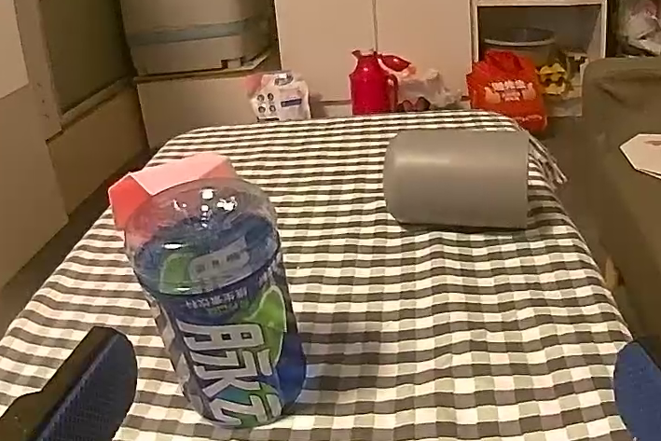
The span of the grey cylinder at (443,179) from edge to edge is 7.0 cm.
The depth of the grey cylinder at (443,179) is 40.1 cm.
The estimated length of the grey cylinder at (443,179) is 10.1 cm.
